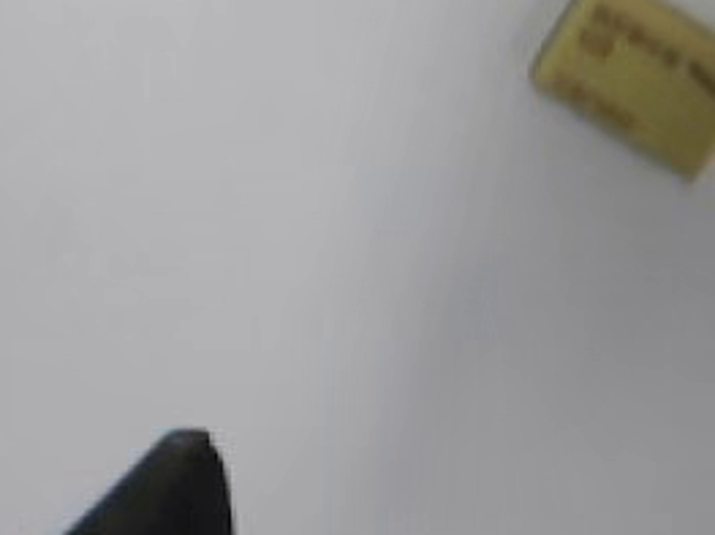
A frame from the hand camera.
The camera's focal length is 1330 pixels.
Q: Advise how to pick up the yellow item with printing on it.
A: Pinch it gently by opposite sides
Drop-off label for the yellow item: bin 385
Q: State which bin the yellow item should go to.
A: The yellow item should go to bin 385.
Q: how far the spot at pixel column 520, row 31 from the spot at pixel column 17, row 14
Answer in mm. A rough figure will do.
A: It's about 81 millimeters.
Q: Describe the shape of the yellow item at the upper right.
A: Rectangular
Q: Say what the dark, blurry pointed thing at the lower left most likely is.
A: A gripper finger
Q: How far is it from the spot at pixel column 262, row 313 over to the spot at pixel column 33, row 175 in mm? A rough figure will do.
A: Looks like 45 millimeters.
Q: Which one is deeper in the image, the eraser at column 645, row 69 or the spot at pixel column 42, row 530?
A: The spot at pixel column 42, row 530, I'd say.
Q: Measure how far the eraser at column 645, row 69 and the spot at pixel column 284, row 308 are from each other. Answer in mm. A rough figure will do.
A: Roughly 77 millimeters.
